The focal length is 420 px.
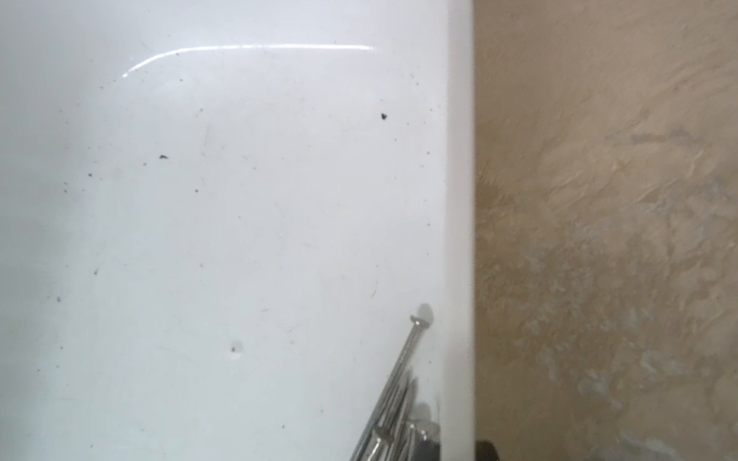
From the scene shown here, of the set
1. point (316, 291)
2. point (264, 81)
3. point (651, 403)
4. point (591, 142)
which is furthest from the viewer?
point (264, 81)

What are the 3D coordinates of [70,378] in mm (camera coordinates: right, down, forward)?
(-105, 50, 179)

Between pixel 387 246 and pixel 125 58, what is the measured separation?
0.131m

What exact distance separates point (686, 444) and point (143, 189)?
0.204m

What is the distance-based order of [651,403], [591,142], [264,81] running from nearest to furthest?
[651,403] < [591,142] < [264,81]

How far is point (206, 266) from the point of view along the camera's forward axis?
0.172 metres

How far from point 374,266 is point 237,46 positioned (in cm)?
10.0

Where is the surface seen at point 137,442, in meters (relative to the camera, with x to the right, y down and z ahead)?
(-0.077, 0.068, 0.167)

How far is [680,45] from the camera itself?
123 mm

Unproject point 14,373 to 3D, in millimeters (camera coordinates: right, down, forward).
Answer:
(-123, 48, 181)

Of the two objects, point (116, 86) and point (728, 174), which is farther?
point (116, 86)

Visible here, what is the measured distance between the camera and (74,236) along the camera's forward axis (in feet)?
0.625

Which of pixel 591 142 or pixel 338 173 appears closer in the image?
pixel 591 142

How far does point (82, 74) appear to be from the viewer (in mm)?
191

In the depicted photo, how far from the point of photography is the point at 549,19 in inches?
5.69

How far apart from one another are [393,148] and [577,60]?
0.235 feet

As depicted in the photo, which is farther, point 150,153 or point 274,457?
point 150,153

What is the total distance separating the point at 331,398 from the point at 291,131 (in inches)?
3.61

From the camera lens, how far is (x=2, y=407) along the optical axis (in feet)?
0.586

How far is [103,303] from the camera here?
18.2 cm

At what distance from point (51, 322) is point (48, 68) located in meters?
0.088

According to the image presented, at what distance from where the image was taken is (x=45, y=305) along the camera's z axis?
0.187 m

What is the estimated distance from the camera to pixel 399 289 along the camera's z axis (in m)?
0.147
